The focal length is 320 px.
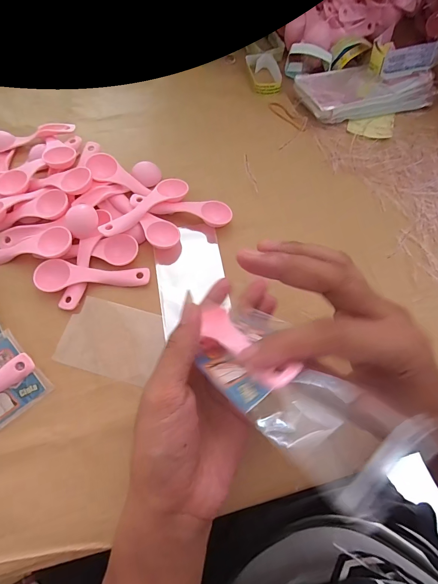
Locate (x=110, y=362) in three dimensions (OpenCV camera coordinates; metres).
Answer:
(-0.102, 0.067, 0.299)

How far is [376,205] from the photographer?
386 mm

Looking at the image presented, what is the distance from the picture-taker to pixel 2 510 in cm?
24.7

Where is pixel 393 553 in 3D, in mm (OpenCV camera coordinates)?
(187, 280, 340)

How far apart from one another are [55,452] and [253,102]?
0.492 metres

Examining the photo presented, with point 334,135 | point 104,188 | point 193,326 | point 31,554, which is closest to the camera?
point 193,326

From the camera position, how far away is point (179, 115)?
1.472ft

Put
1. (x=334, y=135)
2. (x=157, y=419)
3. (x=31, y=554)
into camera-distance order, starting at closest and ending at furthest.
1. (x=157, y=419)
2. (x=31, y=554)
3. (x=334, y=135)

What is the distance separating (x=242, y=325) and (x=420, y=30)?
653 millimetres

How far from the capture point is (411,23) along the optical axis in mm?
562

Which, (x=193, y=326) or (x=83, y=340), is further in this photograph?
(x=83, y=340)

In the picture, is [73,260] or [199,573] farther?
[73,260]

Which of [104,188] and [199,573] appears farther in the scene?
[104,188]

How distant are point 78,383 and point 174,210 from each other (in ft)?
0.662

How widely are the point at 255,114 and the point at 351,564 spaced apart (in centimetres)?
53.8

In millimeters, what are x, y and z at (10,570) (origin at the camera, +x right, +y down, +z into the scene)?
(-153, 205, 233)

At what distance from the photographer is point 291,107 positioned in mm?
452

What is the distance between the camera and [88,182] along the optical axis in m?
0.348

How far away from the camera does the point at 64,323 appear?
315mm

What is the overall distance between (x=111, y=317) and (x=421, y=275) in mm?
337

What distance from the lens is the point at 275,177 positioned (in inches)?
15.42

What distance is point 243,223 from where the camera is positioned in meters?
0.362

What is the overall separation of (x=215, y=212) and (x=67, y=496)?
0.298 meters
